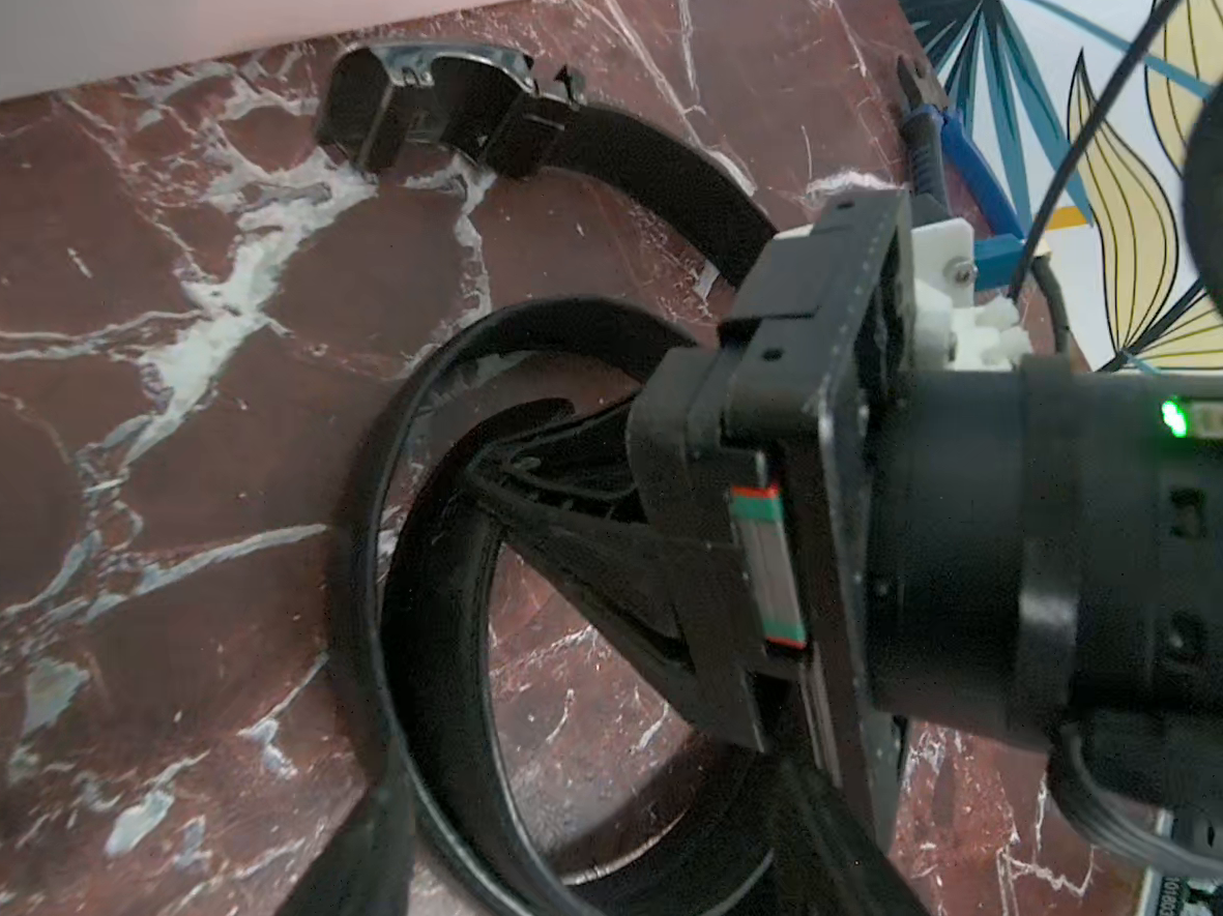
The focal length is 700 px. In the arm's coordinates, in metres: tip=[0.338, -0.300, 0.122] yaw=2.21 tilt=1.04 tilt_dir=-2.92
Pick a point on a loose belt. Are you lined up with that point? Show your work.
Loose belt: pixel (428, 636)
Going straight down, the gripper lands at: (354, 765)
Error right in the image ≈ 0.008 m
Error up in the image ≈ 0.028 m
Image right, in the arm's axes = (cos(yaw), sin(yaw)) = (cos(2.21), sin(2.21)) = (-0.597, 0.803)
Image up, in the arm's axes = (-sin(yaw), cos(yaw)) = (-0.803, -0.597)
Move = error right * image right + error up * image up = 0.008 * (-0.597, 0.803) + 0.028 * (-0.803, -0.597) = (-0.027, -0.010) m
Target = tip + move = (0.338, -0.300) + (-0.027, -0.010) = (0.311, -0.310) m
Length of the move = sqrt((-0.027)^2 + (-0.010)^2) = 0.029 m
Lined up (within 0.02 m)? 0.029 >= 0.02, so no
